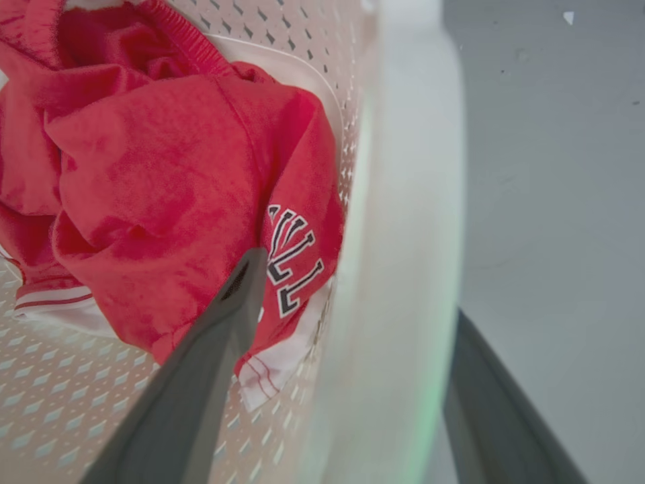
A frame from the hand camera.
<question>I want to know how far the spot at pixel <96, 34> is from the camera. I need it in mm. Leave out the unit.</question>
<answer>144</answer>
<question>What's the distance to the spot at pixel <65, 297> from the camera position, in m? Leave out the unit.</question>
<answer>0.210</answer>
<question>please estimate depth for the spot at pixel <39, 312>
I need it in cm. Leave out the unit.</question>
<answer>20.8</answer>
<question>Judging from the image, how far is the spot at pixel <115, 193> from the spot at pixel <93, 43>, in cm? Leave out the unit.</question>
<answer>7.2</answer>
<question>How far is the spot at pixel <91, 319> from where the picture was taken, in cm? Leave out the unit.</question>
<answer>21.1</answer>
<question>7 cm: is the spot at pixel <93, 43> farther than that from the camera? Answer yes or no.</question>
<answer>Yes</answer>
